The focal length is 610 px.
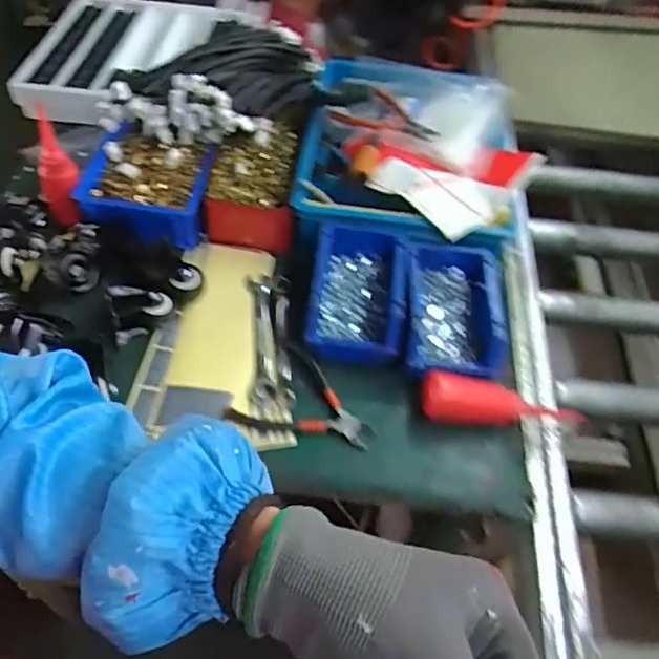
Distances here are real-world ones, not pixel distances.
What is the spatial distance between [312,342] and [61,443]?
39.2cm

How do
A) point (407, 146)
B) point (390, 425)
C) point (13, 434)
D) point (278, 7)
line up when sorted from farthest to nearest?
1. point (278, 7)
2. point (407, 146)
3. point (390, 425)
4. point (13, 434)

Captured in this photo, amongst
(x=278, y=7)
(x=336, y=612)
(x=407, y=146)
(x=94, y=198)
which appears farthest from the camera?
(x=278, y=7)

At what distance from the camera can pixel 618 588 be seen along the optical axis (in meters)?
1.06

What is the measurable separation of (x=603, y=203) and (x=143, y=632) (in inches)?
39.67

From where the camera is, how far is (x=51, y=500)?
0.29 meters

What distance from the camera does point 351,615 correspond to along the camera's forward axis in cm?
23.7

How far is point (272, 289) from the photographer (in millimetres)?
750

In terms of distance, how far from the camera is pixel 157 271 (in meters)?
0.73

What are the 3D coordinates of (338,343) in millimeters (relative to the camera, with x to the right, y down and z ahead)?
(10, 16, 679)

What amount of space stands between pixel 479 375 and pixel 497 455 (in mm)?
87

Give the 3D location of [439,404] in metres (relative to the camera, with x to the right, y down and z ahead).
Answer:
(0.116, 0.079, 0.646)

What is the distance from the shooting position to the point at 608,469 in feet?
3.27

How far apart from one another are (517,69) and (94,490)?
1401 millimetres

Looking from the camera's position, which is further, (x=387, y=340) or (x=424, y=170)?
(x=424, y=170)

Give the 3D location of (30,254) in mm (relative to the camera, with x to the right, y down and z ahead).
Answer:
(-358, -90, 734)

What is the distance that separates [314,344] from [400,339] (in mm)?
94

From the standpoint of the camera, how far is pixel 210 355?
2.451ft

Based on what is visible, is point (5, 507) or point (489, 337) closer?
point (5, 507)

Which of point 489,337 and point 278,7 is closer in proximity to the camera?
point 489,337

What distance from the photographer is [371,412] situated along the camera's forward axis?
669 millimetres

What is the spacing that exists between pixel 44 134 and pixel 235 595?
2.774 ft

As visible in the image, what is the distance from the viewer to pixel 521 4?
129.8 cm
